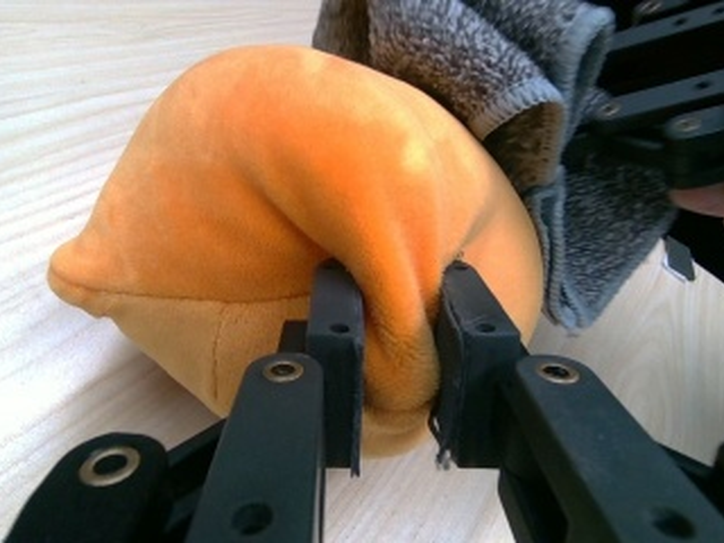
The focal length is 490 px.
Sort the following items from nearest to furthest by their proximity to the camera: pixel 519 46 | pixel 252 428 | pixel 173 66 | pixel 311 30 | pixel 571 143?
pixel 252 428 → pixel 519 46 → pixel 571 143 → pixel 173 66 → pixel 311 30

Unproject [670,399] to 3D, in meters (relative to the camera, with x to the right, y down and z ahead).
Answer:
(0.166, 0.069, 0.268)

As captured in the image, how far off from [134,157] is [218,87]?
2.9 cm

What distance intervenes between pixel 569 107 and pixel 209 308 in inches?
4.32

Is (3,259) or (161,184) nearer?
(161,184)

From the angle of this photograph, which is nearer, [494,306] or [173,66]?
[494,306]

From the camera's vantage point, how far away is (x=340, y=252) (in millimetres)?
91

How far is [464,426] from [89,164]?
0.209 m

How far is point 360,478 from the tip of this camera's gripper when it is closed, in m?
0.086

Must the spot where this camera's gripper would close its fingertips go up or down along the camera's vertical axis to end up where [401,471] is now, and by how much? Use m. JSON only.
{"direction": "down", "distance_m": 0.065}

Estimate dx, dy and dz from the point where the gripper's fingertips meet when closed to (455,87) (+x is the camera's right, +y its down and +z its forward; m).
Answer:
(0.019, -0.057, 0.019)

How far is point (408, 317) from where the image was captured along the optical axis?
3.47 inches

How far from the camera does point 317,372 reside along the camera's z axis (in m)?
0.070

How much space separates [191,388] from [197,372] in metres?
0.012

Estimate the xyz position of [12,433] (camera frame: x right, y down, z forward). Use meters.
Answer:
(-0.101, 0.047, 0.138)

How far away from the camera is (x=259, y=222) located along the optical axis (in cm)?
9.5

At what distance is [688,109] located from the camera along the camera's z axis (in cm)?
13.2

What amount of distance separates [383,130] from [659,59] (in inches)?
4.94

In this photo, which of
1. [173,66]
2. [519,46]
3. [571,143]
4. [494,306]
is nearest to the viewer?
[494,306]

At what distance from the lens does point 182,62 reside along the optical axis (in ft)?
0.988

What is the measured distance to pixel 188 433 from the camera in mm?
157

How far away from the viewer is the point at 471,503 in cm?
18.1

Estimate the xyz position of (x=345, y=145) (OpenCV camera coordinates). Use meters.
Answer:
(-0.003, -0.022, 0.085)

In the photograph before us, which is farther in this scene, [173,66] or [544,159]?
[173,66]

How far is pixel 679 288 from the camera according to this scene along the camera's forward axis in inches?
14.05

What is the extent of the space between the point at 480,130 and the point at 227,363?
0.089 meters

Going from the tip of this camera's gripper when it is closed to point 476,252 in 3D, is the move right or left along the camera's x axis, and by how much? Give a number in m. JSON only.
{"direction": "right", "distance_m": 0.018}
